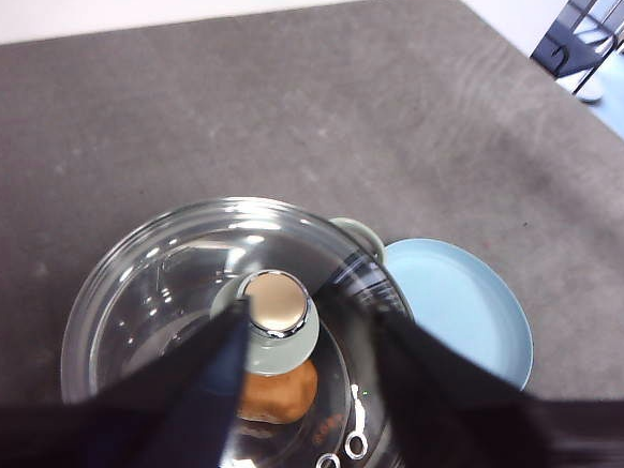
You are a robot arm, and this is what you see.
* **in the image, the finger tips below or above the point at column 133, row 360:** above
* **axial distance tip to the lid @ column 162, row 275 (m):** 0.20
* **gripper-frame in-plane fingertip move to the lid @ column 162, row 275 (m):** 0.11 left; 0.10 down
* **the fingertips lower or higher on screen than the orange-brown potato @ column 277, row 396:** higher
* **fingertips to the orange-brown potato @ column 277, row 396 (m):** 0.23
